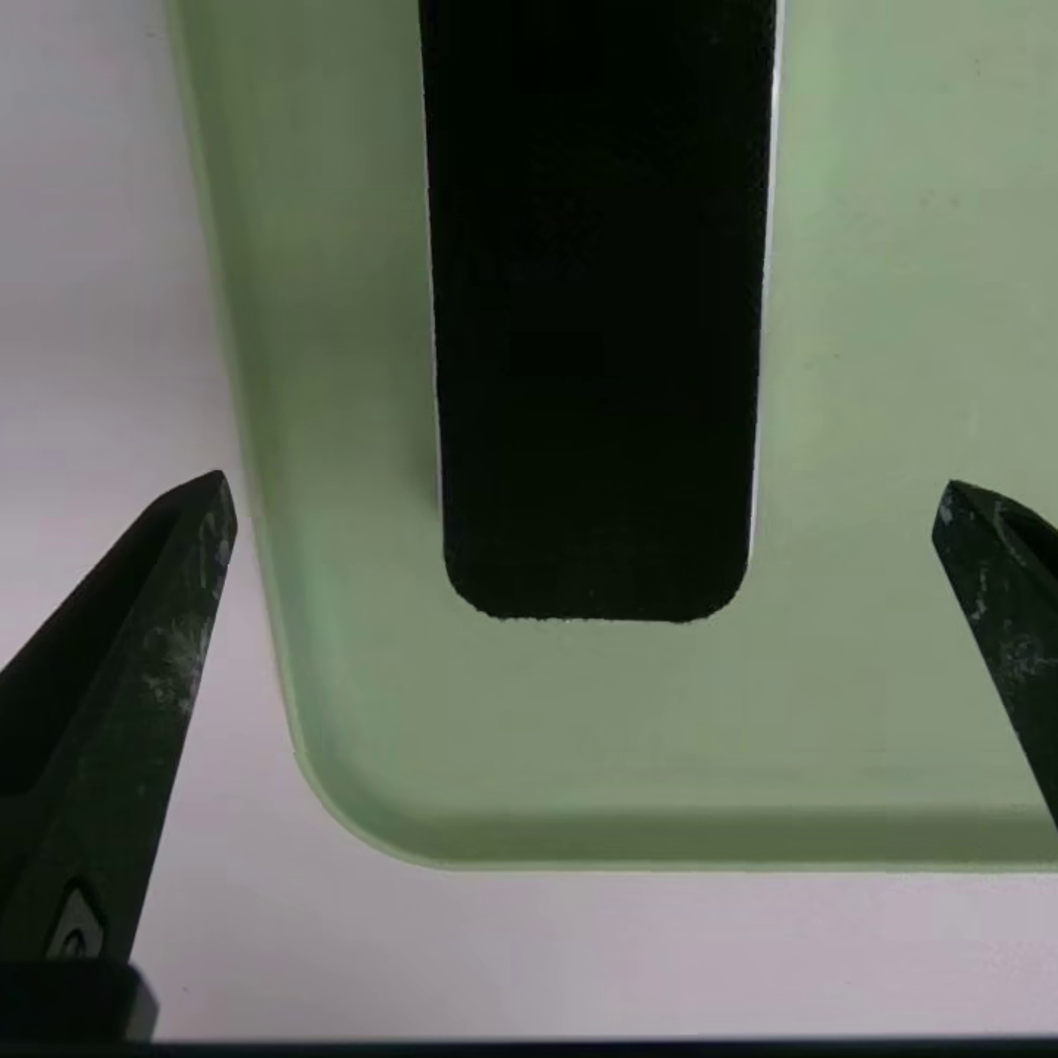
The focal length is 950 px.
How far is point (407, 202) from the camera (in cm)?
18.8
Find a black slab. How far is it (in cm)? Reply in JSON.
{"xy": [595, 318], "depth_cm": 15.9}
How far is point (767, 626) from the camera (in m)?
0.204
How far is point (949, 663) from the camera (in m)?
0.202
